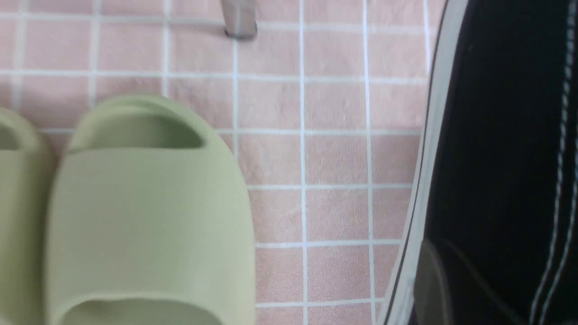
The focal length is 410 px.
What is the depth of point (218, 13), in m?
0.292
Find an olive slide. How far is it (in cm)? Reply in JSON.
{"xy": [149, 217], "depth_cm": 20.6}
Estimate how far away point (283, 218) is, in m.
0.281
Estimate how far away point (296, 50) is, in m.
0.297
